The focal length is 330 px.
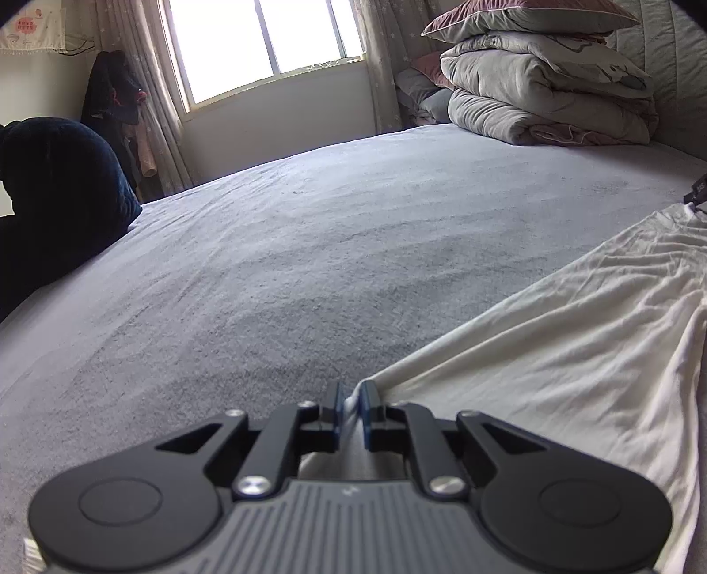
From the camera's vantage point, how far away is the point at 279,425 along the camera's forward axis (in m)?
0.088

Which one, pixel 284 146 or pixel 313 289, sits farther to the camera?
pixel 284 146

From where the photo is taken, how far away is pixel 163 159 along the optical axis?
5.870 feet

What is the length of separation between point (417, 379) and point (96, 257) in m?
0.956

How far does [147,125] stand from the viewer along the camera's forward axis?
64.07 inches

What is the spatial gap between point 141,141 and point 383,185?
203.8 centimetres

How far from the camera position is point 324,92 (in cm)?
189.8

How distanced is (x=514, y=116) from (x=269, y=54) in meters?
2.010

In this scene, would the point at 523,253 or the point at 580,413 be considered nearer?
the point at 580,413

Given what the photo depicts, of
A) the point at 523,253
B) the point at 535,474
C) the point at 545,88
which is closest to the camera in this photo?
the point at 535,474

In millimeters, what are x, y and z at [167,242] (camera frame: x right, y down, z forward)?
(-345, -130, 547)

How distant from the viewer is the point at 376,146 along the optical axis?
91.5cm

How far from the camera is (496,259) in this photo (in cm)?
24.1

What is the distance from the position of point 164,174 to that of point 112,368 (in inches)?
85.03

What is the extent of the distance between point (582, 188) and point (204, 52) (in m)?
2.562

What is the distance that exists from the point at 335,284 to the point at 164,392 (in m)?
0.152

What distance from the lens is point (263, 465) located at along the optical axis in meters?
0.067

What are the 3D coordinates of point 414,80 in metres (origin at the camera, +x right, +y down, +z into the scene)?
(0.401, -1.436, 1.665)

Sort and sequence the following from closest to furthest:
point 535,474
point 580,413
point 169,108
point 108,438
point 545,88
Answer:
point 535,474, point 580,413, point 108,438, point 545,88, point 169,108

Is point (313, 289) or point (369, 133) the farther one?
point (369, 133)

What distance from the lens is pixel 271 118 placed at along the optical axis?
195.3cm

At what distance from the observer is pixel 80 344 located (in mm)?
291

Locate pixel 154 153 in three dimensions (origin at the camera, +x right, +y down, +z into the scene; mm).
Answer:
(-1312, -1054, 1746)
